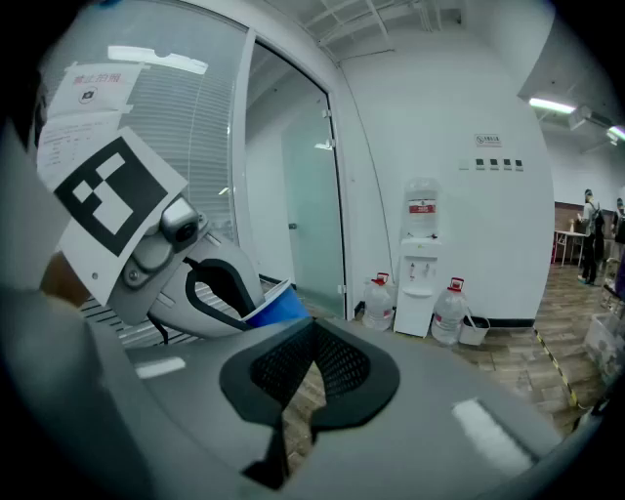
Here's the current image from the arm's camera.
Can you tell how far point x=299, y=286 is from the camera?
About 201.8 cm from the camera.

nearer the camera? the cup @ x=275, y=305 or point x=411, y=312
That's the cup @ x=275, y=305.

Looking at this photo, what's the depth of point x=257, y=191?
244.7 cm or so.

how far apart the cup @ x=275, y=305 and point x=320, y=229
About 143.9 cm.

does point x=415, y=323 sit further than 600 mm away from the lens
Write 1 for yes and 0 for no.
1

